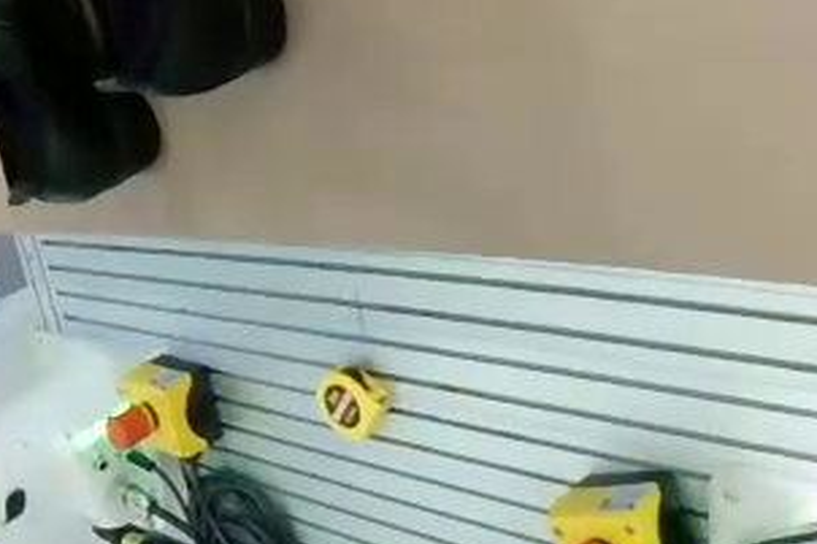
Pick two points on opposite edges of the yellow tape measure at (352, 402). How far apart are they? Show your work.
Actual size ≈ 5.7 cm
Endpoints: (326, 380), (377, 424)
Size in the image = √((377 − 326)² + (424 − 380)²) = 67 px
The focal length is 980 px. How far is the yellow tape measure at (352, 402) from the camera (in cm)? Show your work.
Distance = focal length × actual size ÷ size in the image = 980 × 5.7 ÷ 67 = 83.4 cm
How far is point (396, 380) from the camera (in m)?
0.780
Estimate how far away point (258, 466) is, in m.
0.966
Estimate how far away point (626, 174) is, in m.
0.415
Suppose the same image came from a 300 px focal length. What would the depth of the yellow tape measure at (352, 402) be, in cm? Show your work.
Distance = focal length × actual size ÷ size in the image = 300 × 5.7 ÷ 67 = 25.5 cm
